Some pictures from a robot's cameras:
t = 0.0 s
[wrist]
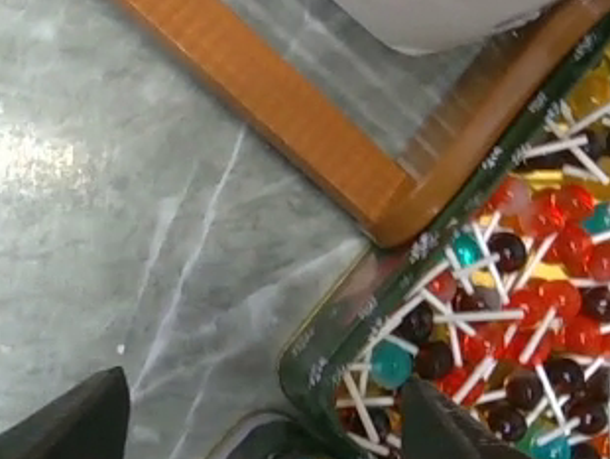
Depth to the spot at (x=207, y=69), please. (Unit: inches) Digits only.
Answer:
9.0
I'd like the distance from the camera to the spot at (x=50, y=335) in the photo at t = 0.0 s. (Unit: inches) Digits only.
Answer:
9.4
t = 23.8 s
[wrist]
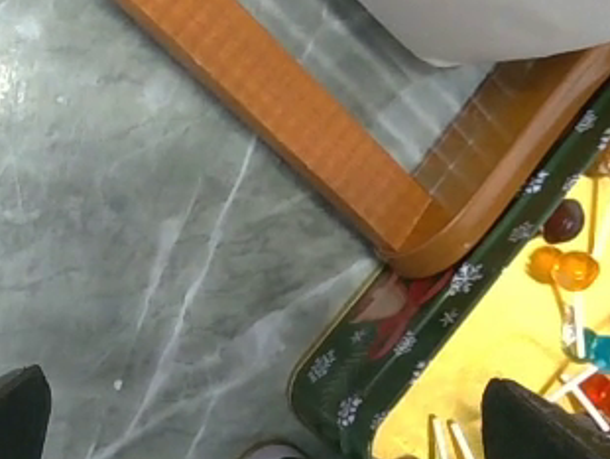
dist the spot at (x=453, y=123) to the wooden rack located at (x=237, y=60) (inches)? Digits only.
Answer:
3.1
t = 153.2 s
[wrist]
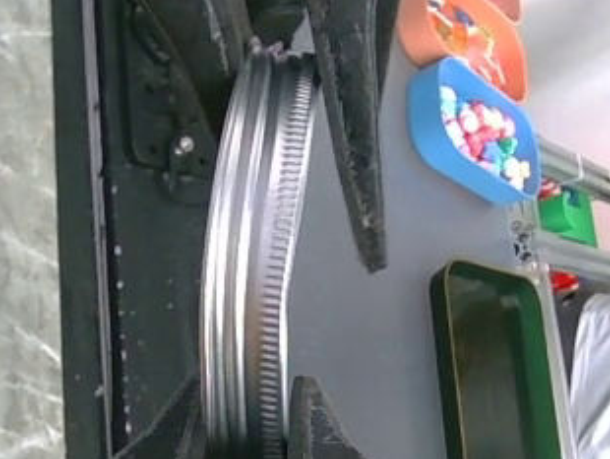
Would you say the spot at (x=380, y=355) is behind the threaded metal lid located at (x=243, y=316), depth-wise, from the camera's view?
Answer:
yes
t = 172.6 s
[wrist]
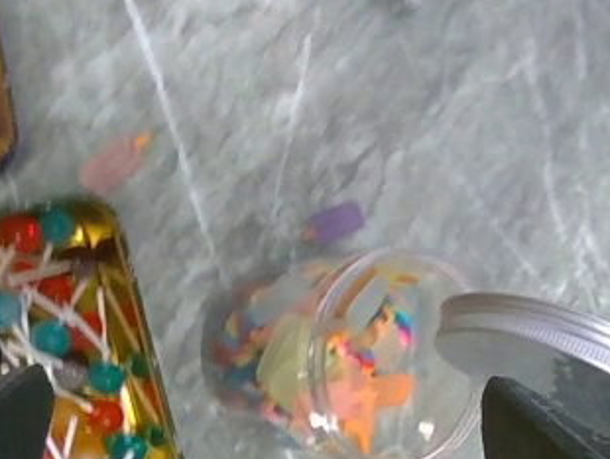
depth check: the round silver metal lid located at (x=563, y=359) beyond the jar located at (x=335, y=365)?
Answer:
no
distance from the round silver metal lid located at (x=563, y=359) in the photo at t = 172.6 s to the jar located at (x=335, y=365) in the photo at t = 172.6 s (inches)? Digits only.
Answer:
4.2
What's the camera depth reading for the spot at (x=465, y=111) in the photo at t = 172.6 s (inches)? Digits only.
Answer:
17.1
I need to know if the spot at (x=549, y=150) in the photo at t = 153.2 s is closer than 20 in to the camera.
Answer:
no
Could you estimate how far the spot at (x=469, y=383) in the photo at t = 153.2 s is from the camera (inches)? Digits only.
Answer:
27.3
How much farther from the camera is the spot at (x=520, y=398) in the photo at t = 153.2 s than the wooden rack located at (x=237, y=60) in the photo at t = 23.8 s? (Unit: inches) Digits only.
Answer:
21.9
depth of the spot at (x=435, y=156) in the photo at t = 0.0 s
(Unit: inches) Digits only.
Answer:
9.4
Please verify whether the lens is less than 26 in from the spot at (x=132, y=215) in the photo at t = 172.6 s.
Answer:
yes
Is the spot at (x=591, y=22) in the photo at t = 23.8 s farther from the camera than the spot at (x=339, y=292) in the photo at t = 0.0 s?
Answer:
no
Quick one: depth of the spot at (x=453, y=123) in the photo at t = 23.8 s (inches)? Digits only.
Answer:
9.8
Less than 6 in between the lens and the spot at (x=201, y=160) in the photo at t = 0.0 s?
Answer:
no
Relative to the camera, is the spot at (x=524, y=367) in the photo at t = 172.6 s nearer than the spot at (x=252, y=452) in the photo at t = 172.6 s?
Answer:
yes
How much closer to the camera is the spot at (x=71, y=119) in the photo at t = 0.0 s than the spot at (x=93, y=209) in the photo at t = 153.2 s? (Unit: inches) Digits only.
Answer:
8.4
